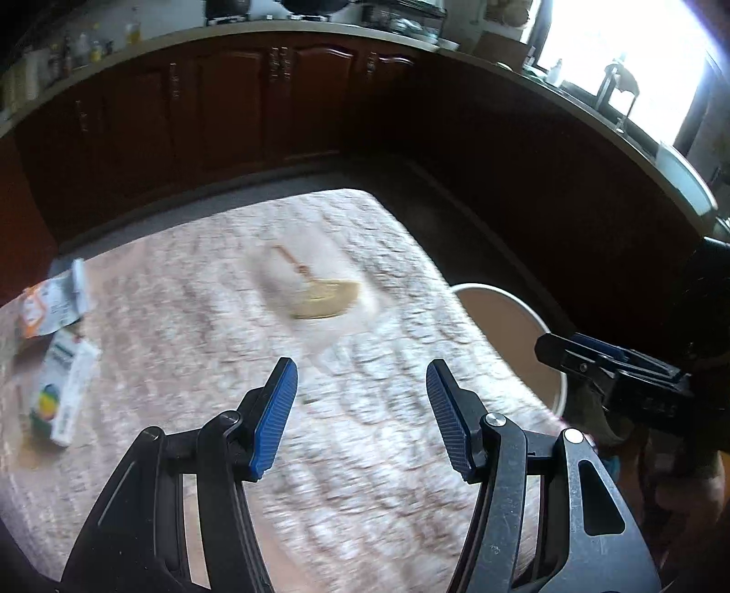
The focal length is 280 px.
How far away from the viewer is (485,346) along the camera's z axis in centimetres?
24.3

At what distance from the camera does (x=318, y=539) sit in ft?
0.45

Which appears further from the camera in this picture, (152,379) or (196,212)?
(196,212)

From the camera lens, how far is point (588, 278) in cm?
88.1

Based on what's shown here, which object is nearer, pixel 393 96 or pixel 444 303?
pixel 444 303

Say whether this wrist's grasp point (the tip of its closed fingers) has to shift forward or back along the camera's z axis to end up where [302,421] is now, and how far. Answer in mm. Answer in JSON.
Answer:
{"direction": "forward", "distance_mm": 60}

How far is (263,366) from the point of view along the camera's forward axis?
0.693 ft

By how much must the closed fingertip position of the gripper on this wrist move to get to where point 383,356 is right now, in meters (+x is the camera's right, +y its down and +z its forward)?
(0.019, 0.012, 0.102)

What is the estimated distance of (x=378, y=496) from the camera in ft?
0.53

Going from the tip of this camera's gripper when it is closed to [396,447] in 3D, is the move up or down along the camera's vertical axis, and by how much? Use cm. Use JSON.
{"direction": "down", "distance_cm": 7.3}

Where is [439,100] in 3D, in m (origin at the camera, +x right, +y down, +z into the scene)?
(0.403, -1.037, 1.158)

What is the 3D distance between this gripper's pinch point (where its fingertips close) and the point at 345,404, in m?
0.09

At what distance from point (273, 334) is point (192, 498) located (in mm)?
153

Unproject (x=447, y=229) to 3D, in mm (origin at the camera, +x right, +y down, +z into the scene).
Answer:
(409, -339, 1277)

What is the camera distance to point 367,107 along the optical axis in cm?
116.5

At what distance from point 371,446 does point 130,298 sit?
26.9cm

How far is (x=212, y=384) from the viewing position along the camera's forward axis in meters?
0.19

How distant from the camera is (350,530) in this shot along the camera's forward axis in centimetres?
14.4

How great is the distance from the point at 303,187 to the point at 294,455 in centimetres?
130.3

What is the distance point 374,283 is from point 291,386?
0.18 meters

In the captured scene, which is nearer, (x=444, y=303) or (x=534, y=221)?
(x=444, y=303)

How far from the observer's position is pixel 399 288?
0.909ft

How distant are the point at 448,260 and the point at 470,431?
114.9cm

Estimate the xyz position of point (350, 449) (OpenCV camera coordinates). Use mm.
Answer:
(-8, 107, 182)

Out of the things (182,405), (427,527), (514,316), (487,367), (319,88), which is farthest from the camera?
(319,88)

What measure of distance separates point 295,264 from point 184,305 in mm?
119

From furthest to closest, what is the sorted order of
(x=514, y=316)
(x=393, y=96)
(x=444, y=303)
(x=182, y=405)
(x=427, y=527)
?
(x=393, y=96), (x=514, y=316), (x=444, y=303), (x=182, y=405), (x=427, y=527)
